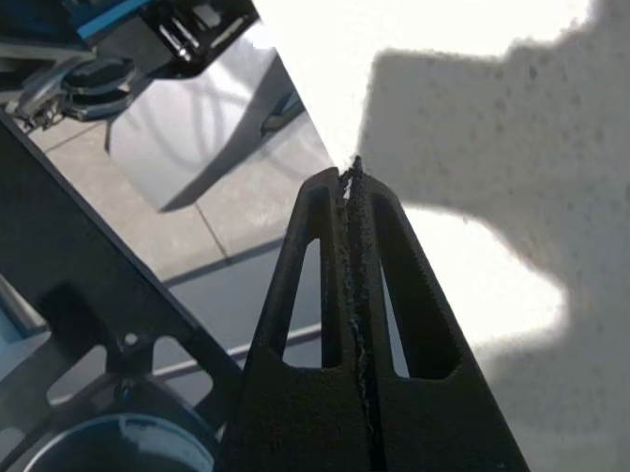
Prompt: what is distance between the spot at pixel 118,395 and the bench at pixel 622,257
Measure in centimeters. Roughly is fine.
Response: about 21 cm

Prompt: Can you estimate how far the spot at pixel 191,181 is from the spot at pixel 52,284 in centimeters? Roughly is fine.
Response: about 67 cm

Prompt: Need depth of the bench at pixel 622,257 from the camera. Measure in centimeters. Roughly is fine.
Response: about 23 cm

Prompt: depth of the spot at pixel 118,395
Measure in centimeters. Roughly is fine.
Response: about 25 cm

Prompt: Which of the spot at pixel 541,468 and the spot at pixel 578,190 is at the greater distance from the camera?
Response: the spot at pixel 541,468

